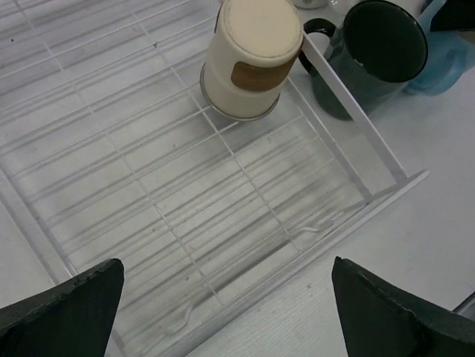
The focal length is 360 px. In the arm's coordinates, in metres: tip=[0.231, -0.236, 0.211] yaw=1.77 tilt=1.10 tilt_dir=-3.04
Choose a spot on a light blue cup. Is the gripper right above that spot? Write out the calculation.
Light blue cup: pixel (455, 50)
Where the gripper would land: (190, 300)
Gap right in the image: about 0.239 m
Gap up in the image: about 0.235 m
Image right, in the arm's axes = (cos(yaw), sin(yaw)) = (cos(1.77), sin(1.77)) = (-0.198, 0.980)
Image up, in the arm's axes = (-sin(yaw), cos(yaw)) = (-0.980, -0.198)
Move = gap right * image right + gap up * image up = 0.239 * (-0.198, 0.980) + 0.235 * (-0.980, -0.198) = (-0.278, 0.188) m
Target = tip + move = (0.231, -0.236) + (-0.278, 0.188) = (-0.047, -0.048) m
Length of the move = sqrt((-0.278)^2 + 0.188^2) = 0.336 m
Lined up (within 0.02 m)? 0.336 >= 0.02, so no
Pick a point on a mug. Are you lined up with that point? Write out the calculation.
Mug: pixel (378, 50)
Where the gripper would land: (190, 300)
Gap right in the image: about 0.184 m
Gap up in the image: about 0.258 m
Image right, in the arm's axes = (cos(yaw), sin(yaw)) = (cos(1.77), sin(1.77)) = (-0.198, 0.980)
Image up, in the arm's axes = (-sin(yaw), cos(yaw)) = (-0.980, -0.198)
Move = gap right * image right + gap up * image up = 0.184 * (-0.198, 0.980) + 0.258 * (-0.980, -0.198) = (-0.289, 0.129) m
Target = tip + move = (0.231, -0.236) + (-0.289, 0.129) = (-0.058, -0.107) m
Length of the move = sqrt((-0.289)^2 + 0.129^2) = 0.316 m
Lined up (within 0.02 m)? 0.316 >= 0.02, so no
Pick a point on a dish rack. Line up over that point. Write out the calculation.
Dish rack: pixel (78, 109)
Where the gripper would land: (190, 300)
Gap right in the image: about -0.117 m
Gap up in the image: about 0.181 m
Image right, in the arm's axes = (cos(yaw), sin(yaw)) = (cos(1.77), sin(1.77)) = (-0.198, 0.980)
Image up, in the arm's axes = (-sin(yaw), cos(yaw)) = (-0.980, -0.198)
Move = gap right * image right + gap up * image up = -0.117 * (-0.198, 0.980) + 0.181 * (-0.980, -0.198) = (-0.154, -0.150) m
Target = tip + move = (0.231, -0.236) + (-0.154, -0.150) = (0.077, -0.386) m
Length of the move = sqrt((-0.154)^2 + (-0.150)^2) = 0.215 m
Lined up to begin with (within 0.02 m)? 0.215 >= 0.02, so no
